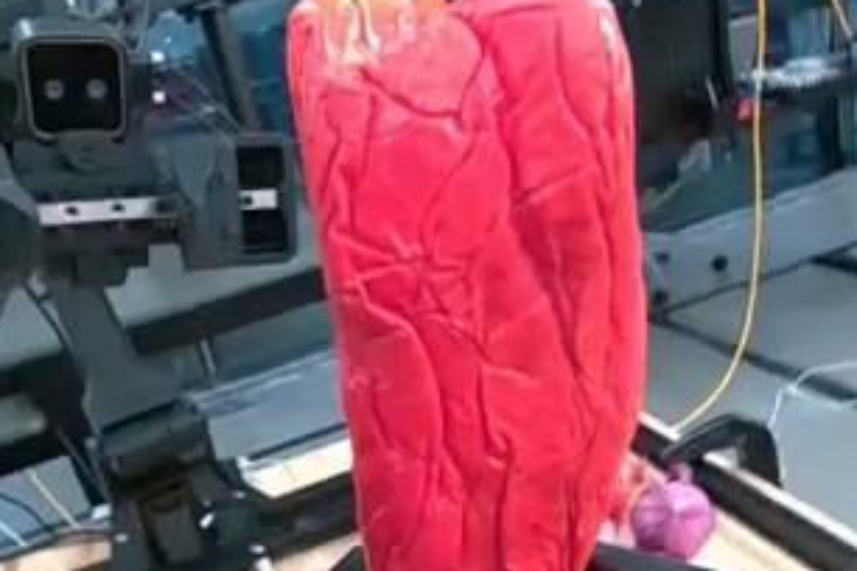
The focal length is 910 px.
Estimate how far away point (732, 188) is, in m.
4.010
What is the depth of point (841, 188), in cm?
427.7
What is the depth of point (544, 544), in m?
0.084
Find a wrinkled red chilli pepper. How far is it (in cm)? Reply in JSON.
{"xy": [477, 452], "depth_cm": 8.1}
